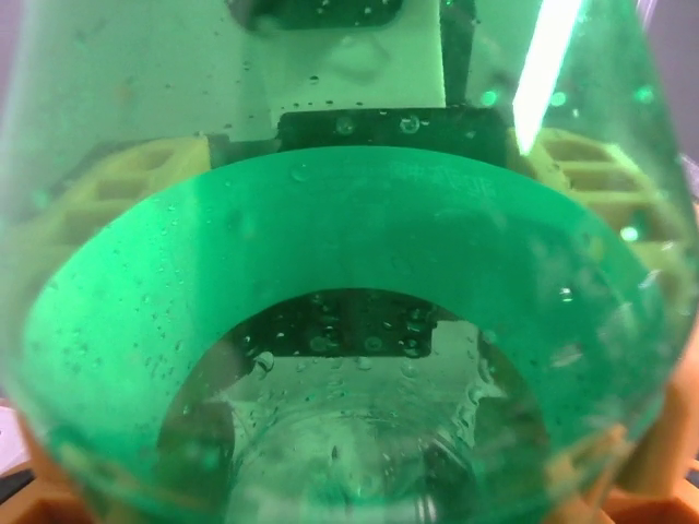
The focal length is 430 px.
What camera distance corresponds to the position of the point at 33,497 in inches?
2.29
